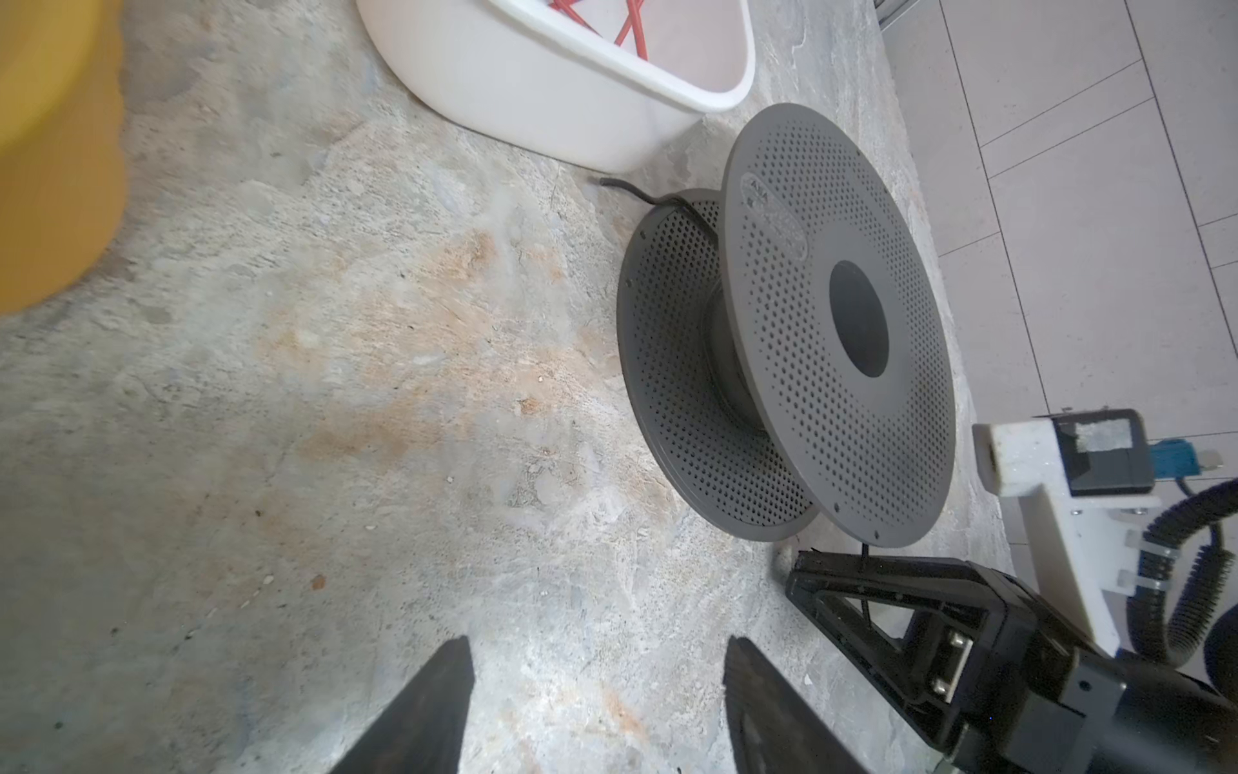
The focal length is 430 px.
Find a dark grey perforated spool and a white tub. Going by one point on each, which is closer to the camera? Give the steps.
Dark grey perforated spool: at (724, 466), depth: about 22.9 cm
White tub: at (500, 62), depth: about 14.2 cm
Depths: 14.2 < 22.9
Answer: white tub
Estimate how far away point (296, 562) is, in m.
0.12
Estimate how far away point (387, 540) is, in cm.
13.9
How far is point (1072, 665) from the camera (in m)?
0.15
